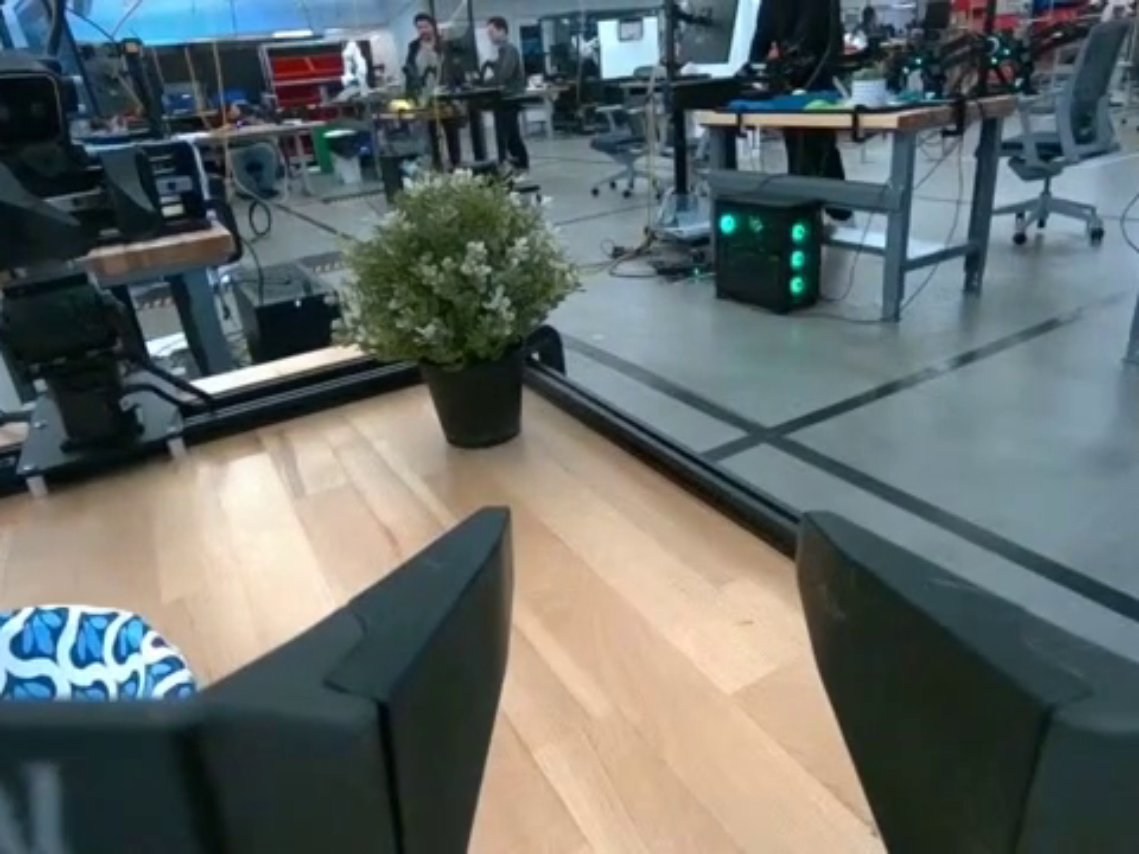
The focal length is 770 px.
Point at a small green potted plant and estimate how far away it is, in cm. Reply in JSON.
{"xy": [461, 269], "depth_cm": 53.7}
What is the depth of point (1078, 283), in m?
3.78
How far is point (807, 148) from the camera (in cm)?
368.1
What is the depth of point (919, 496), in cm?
213.9
